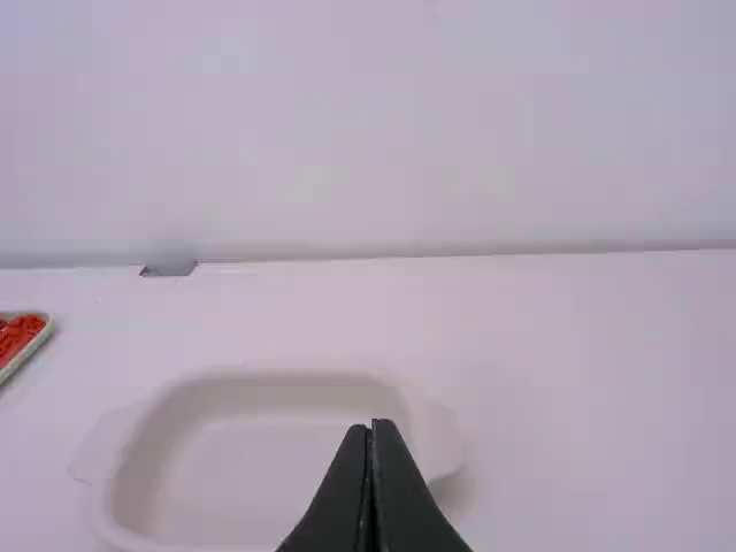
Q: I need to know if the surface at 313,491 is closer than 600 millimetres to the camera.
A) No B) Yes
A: B)
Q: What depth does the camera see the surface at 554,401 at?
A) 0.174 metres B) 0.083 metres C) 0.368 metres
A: C)
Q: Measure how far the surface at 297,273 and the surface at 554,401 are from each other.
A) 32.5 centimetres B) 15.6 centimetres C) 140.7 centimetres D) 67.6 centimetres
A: A)
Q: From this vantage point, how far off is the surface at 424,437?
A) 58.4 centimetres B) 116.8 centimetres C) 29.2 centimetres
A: C)
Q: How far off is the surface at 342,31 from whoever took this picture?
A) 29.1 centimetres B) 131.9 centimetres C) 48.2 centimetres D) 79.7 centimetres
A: C)
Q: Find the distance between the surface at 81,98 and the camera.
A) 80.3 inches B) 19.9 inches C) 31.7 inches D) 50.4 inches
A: B)
